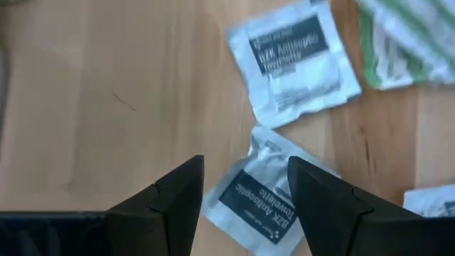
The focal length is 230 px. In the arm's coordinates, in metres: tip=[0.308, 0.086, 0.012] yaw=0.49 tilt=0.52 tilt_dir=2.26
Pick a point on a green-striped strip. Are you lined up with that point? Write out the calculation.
Green-striped strip: pixel (405, 43)
Where the gripper would land: (250, 170)
Gap right in the image ≈ 0.077 m
Gap up in the image ≈ 0.061 m
Image right, in the arm's axes = (cos(yaw), sin(yaw)) = (cos(0.49), sin(0.49)) = (0.882, 0.471)
Image up, in the arm's axes = (-sin(yaw), cos(yaw)) = (-0.471, 0.882)
Move = gap right × image right + gap up × image up = 0.077 × (0.882, 0.471) + 0.061 × (-0.471, 0.882) = (0.039, 0.090) m
New position = tip + move = (0.308, 0.086) + (0.039, 0.090) = (0.347, 0.176) m
Distance to move = √(0.039² + 0.090²) = 0.098 m
Lined up (within 0.02 m)? 0.098 ≥ 0.02, so no
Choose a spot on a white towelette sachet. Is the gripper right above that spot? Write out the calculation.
White towelette sachet: pixel (264, 198)
Where the gripper would land: (250, 170)
Gap right in the image ≈ 0.006 m
Gap up in the image ≈ -0.014 m
Image right, in the arm's axes = (cos(yaw), sin(yaw)) = (cos(0.49), sin(0.49)) = (0.882, 0.471)
Image up, in the arm's axes = (-sin(yaw), cos(yaw)) = (-0.471, 0.882)
Move = gap right × image right + gap up × image up = 0.006 × (0.882, 0.471) + (-0.014) × (-0.471, 0.882) = (0.012, -0.010) m
New position = tip + move = (0.308, 0.086) + (0.012, -0.010) = (0.320, 0.076) m
Distance to move = √(0.012² + (-0.010)²) = 0.016 m
Lined up (within 0.02 m)? 0.016 < 0.02, so yes
